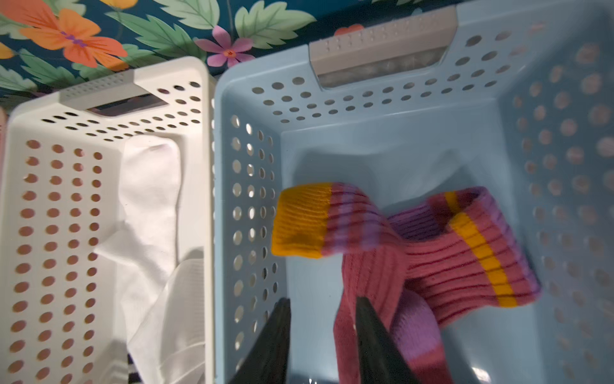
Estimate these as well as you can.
- Lateral offset, tool tip to the blue basket near (382, 152)?
- 5.7 cm right
- Looking through the wrist camera, do I go up or down to face the blue basket near (382, 152) head-on?
- up
- what's the forward distance to the blue basket near (382, 152) from the fingertips along the tool axis
- 12.1 cm
